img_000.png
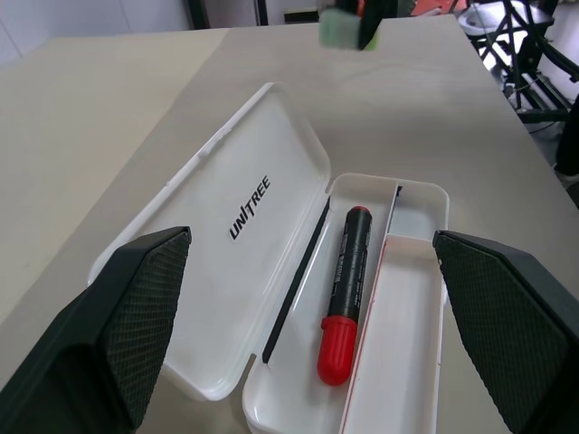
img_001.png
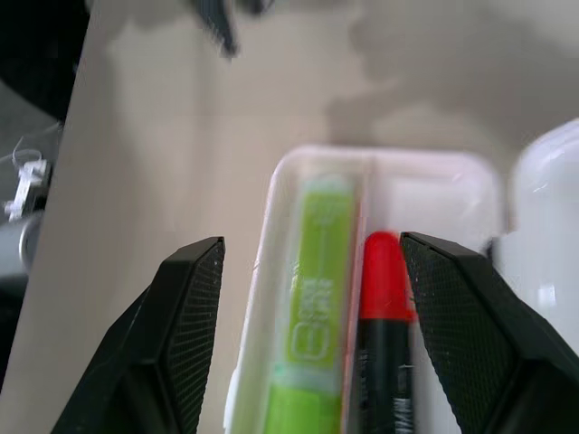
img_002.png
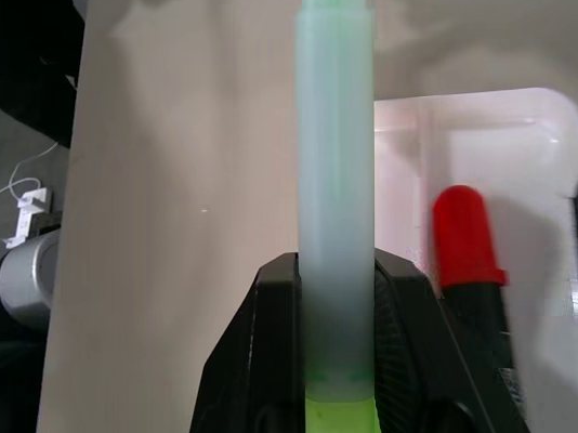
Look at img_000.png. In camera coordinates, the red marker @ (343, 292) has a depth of 20.7 cm.
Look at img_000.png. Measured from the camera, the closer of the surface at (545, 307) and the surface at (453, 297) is the surface at (545, 307).
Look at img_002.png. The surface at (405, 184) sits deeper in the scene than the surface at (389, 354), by 7.8 cm.
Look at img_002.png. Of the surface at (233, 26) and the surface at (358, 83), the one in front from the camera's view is the surface at (358, 83).
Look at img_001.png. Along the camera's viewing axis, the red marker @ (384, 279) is 12.9 cm out.
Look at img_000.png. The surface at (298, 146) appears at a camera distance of 26.8 cm.
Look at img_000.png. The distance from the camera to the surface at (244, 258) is 20.3 cm.
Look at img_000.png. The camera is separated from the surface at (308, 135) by 27.6 cm.
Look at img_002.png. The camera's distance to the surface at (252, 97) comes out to 18.0 cm.
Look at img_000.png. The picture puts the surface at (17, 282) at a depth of 25.6 cm.
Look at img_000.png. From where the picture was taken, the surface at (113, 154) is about 38.7 cm away.
